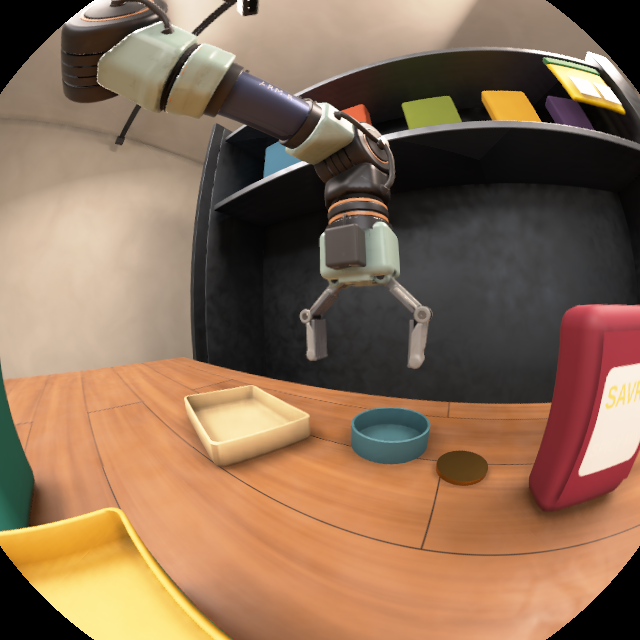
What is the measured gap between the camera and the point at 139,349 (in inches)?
55.34

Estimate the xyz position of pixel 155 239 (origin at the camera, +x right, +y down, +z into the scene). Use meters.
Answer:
(-1.311, -0.642, 1.489)

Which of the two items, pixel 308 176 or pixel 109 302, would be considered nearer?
pixel 308 176

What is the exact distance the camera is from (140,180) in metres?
1.274

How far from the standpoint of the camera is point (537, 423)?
0.193 metres

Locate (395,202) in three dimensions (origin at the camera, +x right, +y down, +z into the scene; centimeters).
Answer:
(30.5, -47.4, 84.0)

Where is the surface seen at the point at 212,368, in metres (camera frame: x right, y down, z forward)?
(-0.302, 0.136, 0.608)

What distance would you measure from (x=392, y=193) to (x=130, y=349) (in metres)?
1.911

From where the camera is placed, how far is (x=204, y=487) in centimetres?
15.1

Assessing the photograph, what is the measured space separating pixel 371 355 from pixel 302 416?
70.0 centimetres

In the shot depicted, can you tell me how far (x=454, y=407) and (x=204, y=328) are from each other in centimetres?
92.8

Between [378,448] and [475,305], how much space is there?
73.2 centimetres

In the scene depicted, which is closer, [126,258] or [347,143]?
[347,143]

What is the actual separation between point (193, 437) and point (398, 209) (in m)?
0.960

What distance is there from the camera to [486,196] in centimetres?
64.5

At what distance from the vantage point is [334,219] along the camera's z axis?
21.5 cm

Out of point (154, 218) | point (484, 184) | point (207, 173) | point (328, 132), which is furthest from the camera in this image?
point (154, 218)

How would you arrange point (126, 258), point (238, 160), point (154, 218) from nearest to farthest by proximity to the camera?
point (238, 160) → point (126, 258) → point (154, 218)

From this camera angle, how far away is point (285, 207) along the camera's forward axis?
0.977 m

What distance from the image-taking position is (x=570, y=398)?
0.080 metres

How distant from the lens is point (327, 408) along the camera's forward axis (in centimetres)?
34.7

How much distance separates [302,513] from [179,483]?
0.371 ft

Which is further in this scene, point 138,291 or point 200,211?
point 138,291
